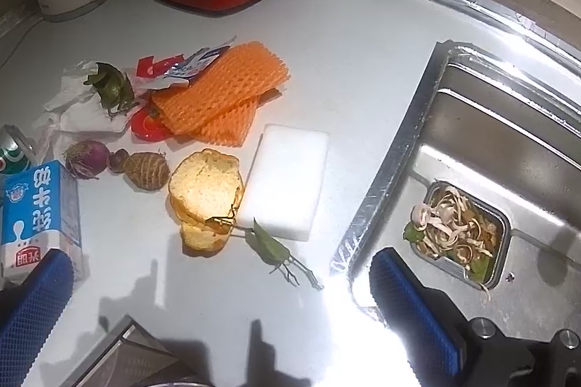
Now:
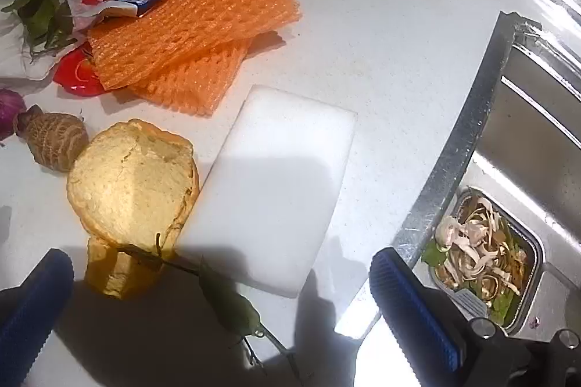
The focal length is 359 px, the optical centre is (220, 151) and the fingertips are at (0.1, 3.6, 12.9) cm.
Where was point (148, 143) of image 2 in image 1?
[212, 163]
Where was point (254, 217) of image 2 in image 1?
[277, 198]
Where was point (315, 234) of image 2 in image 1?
[312, 205]
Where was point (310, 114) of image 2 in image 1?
[301, 137]
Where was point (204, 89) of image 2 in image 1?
[236, 129]
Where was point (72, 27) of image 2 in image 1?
[133, 94]
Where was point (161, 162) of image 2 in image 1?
[220, 173]
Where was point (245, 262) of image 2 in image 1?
[275, 224]
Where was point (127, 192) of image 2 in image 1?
[201, 193]
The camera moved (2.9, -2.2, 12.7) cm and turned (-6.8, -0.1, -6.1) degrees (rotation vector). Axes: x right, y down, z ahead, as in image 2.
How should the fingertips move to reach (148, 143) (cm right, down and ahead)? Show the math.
In image 1: (212, 163)
Lens distortion: small
Without the rotation = (212, 163) rotated by (6.8, 0.1, 6.1) degrees = (214, 120)
Shift in x = 214 - 148 = 66 px
Pixels from centre = 214 - 220 = -6 px
Depth = (focal length * move right - pixels from centre * move ahead) / shift = (359 * 2.9 - (-6) * 12.7) / 66 = (1041.1 - (-76.2)) / 66 = 1117.3 / 66 = 16.9 cm
Right of the camera = (x - centre x) * depth / focal length = (148 - 220) * 16.9 / 359 = -3.4 cm
Down from the camera = (y - centre y) * depth / focal length = (143 - 151) * 16.9 / 359 = -0.4 cm
From the fingertips = (right, down, depth) - fingertips = (-3.4, -0.4, 16.9) - (0.1, 3.6, 12.9) = (-3.5, -4.0, 4.0) cm
If I closed now, would that point be between the fingertips? no
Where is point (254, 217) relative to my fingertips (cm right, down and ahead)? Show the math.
In image 1: (277, 198)
Lens distortion: small
Without the rotation = (277, 198) rotated by (6.8, 0.1, 6.1) degrees = (274, 161)
Shift in y = 161 - 217 = -56 px
Pixels from centre = 161 - 151 = 10 px
Depth = (focal length * move down - pixels from centre * move ahead) / shift = (359 * (-2.2) - 10 * 12.7) / (-56) = (-789.8 - 127) / (-56) = -916.8 / (-56) = 16.4 cm
Right of the camera = (x - centre x) * depth / focal length = (254 - 220) * 16.4 / 359 = 1.6 cm
Down from the camera = (y - centre y) * depth / focal length = (217 - 151) * 16.4 / 359 = 3.0 cm
From the fingertips = (right, down, depth) - fingertips = (1.6, 3.0, 16.4) - (0.1, 3.6, 12.9) = (1.5, -0.6, 3.5) cm
If I closed now, would that point be between the fingertips? no
